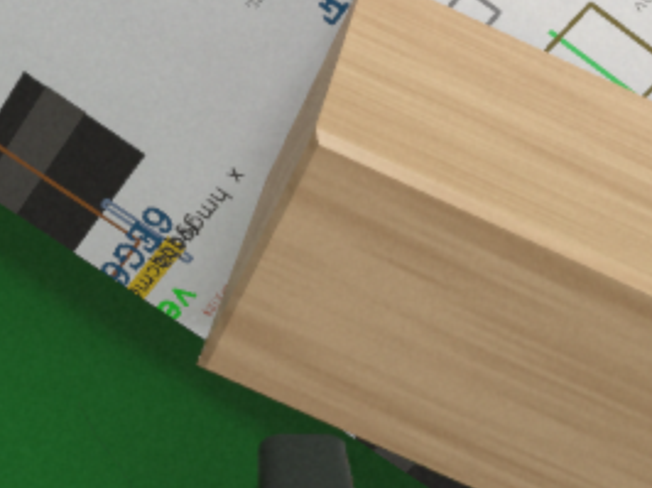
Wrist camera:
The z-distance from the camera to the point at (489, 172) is 18 cm.
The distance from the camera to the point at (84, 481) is 35 cm.
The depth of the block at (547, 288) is 18 cm.
